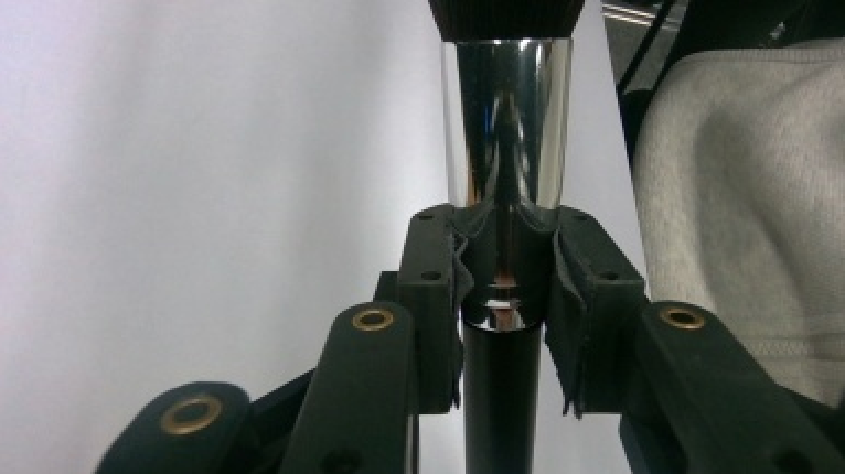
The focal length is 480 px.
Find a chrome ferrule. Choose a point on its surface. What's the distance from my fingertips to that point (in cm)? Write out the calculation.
Where the fingertips would meet: pixel (508, 273), depth ≈ 11.2 cm
Chrome ferrule: pixel (506, 76), depth ≈ 7.3 cm
Ahead = object depth − fingertip depth = 7.3 − 11.2 = -3.9 cm
Right of the fingertips ≈ -0.4 cm
Down from the fingertips ≈ -3.1 cm
Straight-line distance = √(ahead² + right² + down²) = √((-3.9)² + (-0.4)² + (-3.1)²) = 5.0 cm
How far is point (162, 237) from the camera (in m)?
0.17
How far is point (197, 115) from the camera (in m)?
0.19
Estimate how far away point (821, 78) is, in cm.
25.6
